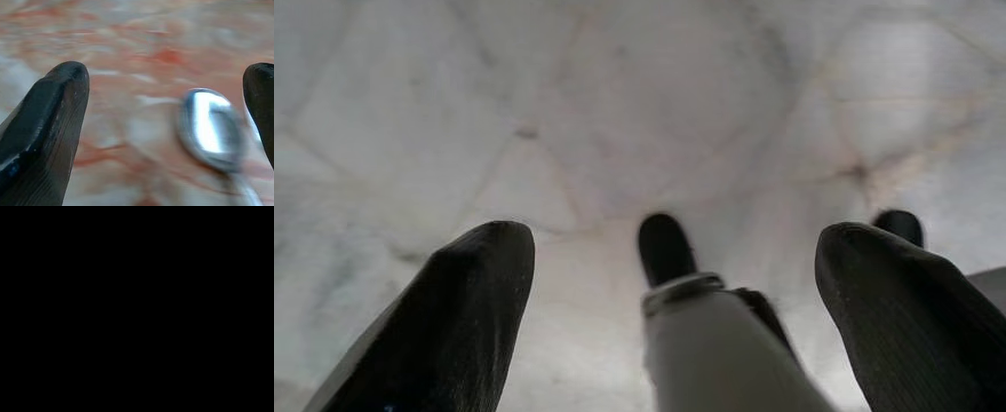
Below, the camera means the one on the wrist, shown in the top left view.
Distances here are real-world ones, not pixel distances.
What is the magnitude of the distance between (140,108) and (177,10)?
0.672ft

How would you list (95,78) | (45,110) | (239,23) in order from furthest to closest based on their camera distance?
(239,23), (95,78), (45,110)

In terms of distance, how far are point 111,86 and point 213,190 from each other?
11.3 centimetres

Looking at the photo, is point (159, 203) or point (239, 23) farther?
point (239, 23)

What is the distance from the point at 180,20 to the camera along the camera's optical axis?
1.072 ft

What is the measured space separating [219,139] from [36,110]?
5.09 inches

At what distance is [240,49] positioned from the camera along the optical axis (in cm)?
27.8

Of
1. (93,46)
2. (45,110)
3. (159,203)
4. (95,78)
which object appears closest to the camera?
(45,110)

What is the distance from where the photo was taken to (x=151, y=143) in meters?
0.17

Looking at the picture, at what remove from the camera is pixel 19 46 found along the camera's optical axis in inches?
10.54

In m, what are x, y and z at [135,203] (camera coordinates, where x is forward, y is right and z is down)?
(0.141, -0.001, 0.053)

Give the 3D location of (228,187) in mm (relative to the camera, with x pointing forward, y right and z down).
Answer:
(150, 51, 46)

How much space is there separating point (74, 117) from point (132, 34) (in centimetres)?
22.9

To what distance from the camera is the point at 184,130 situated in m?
0.18

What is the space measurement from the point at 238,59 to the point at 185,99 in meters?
0.11

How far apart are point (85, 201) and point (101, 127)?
0.06m

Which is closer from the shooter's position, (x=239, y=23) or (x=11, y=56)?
(x=11, y=56)

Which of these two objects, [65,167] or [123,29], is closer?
[65,167]

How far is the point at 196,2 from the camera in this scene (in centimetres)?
36.9

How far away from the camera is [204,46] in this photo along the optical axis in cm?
28.0

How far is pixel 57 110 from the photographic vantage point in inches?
2.54

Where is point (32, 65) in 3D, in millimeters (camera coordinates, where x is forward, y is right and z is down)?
(238, -99, -35)

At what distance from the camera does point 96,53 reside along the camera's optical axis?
0.26 metres
